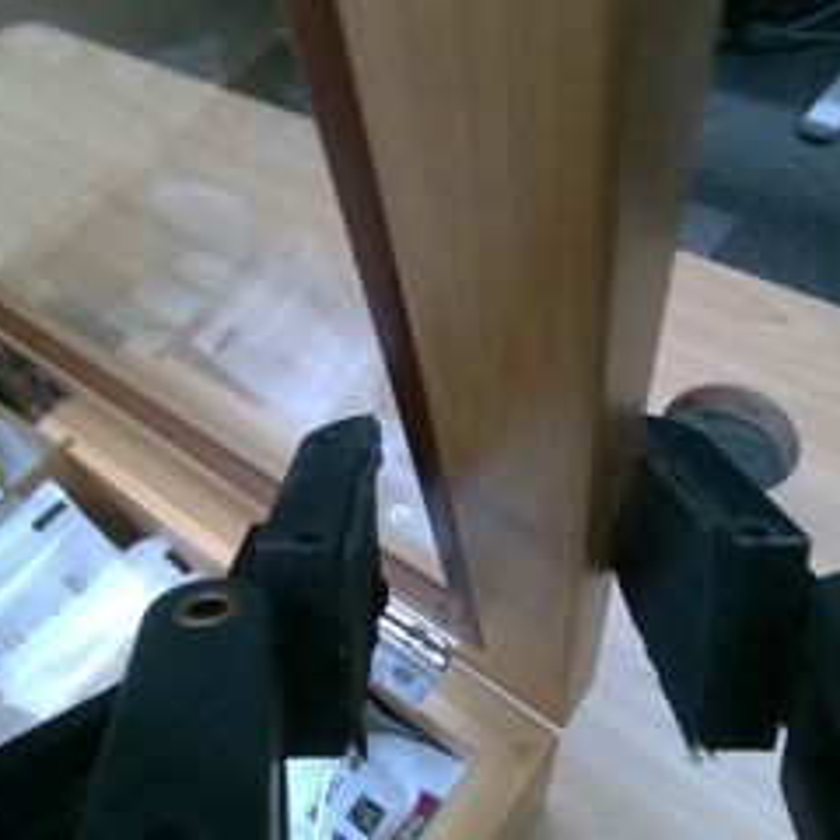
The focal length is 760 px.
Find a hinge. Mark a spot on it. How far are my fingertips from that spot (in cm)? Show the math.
Where the fingertips would meet: at (496, 464), depth ~ 11.2 cm
Hinge: at (414, 649), depth ~ 16.7 cm
Ahead = object depth - fingertip depth = 16.7 - 11.2 = 5.5 cm
Right of the fingertips ~ -1.3 cm
Down from the fingertips ~ 4.4 cm
Distance = sqrt(ahead**2 + right**2 + down**2) = sqrt(5.5**2 + (-1.3)**2 + 4.4**2) = 7.2 cm
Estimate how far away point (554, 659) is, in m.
0.12
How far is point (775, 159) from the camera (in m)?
1.42
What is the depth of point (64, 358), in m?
0.22
